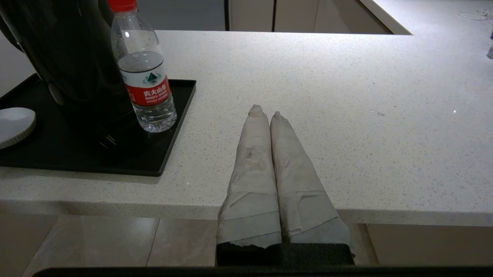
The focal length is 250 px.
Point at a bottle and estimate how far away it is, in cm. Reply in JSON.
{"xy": [136, 47], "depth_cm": 32.7}
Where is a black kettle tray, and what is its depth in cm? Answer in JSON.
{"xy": [55, 148], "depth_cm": 39.4}
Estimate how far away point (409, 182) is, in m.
0.361
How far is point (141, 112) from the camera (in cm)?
39.1
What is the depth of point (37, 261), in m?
1.049
